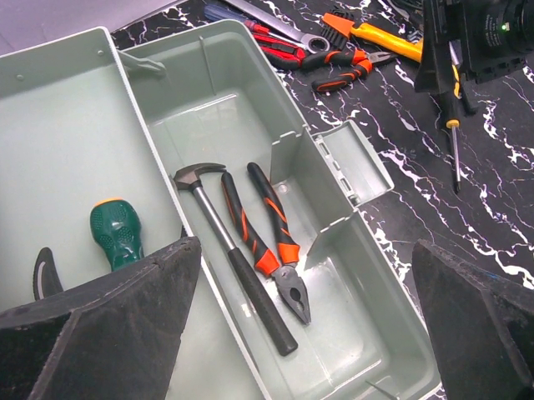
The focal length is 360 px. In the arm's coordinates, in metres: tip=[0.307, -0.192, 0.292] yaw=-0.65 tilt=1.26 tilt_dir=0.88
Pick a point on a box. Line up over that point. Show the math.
Box: at (304, 334)
Spot straight below the gripper: (278, 309)
Error right in the picture: about 0.029 m
Error up in the picture: about -0.026 m
Picture right, in the arm's axes = (cos(yaw), sin(yaw)) = (cos(-0.65), sin(-0.65)) = (0.796, -0.605)
Picture up, in the arm's axes = (-sin(yaw), cos(yaw)) = (0.605, 0.796)
Move = error right * picture right + error up * picture up = 0.029 * (0.796, -0.605) + (-0.026) * (0.605, 0.796) = (0.007, -0.038) m
Target = tip + move = (0.307, -0.192) + (0.007, -0.038) = (0.314, -0.230) m
Length of the move = sqrt(0.007^2 + (-0.038)^2) = 0.039 m
Already lined up (within 0.02 m)? 0.039 >= 0.02, so no
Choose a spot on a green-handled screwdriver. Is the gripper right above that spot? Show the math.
Green-handled screwdriver: at (116, 229)
Spot straight below the gripper: (278, 309)
Error right in the picture: about -0.127 m
Error up in the picture: about 0.042 m
Picture right, in the arm's axes = (cos(yaw), sin(yaw)) = (cos(-0.65), sin(-0.65)) = (0.796, -0.605)
Picture up, in the arm's axes = (-sin(yaw), cos(yaw)) = (0.605, 0.796)
Move = error right * picture right + error up * picture up = -0.127 * (0.796, -0.605) + 0.042 * (0.605, 0.796) = (-0.076, 0.110) m
Target = tip + move = (0.307, -0.192) + (-0.076, 0.110) = (0.231, -0.082) m
Length of the move = sqrt((-0.076)^2 + 0.110^2) = 0.134 m
Lined up (within 0.02 m)? 0.134 >= 0.02, so no
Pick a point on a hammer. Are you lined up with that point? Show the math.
Hammer: at (231, 250)
Spot straight below the gripper: (278, 309)
Error right in the picture: about -0.055 m
Error up in the picture: about 0.062 m
Picture right, in the arm's axes = (cos(yaw), sin(yaw)) = (cos(-0.65), sin(-0.65)) = (0.796, -0.605)
Picture up, in the arm's axes = (-sin(yaw), cos(yaw)) = (0.605, 0.796)
Move = error right * picture right + error up * picture up = -0.055 * (0.796, -0.605) + 0.062 * (0.605, 0.796) = (-0.006, 0.083) m
Target = tip + move = (0.307, -0.192) + (-0.006, 0.083) = (0.301, -0.109) m
Length of the move = sqrt((-0.006)^2 + 0.083^2) = 0.083 m
Lined up (within 0.02 m)? 0.083 >= 0.02, so no
